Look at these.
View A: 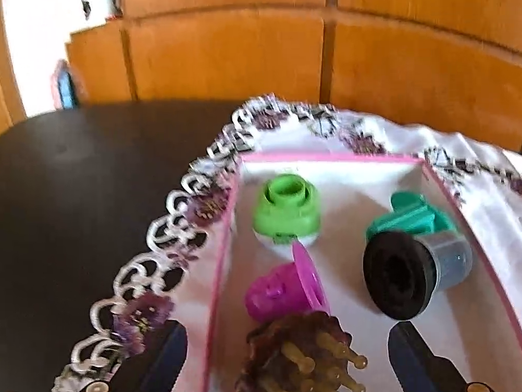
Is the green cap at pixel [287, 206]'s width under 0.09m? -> yes
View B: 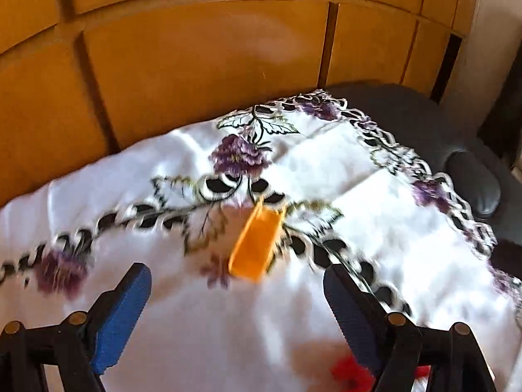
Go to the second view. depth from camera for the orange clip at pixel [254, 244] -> 0.186m
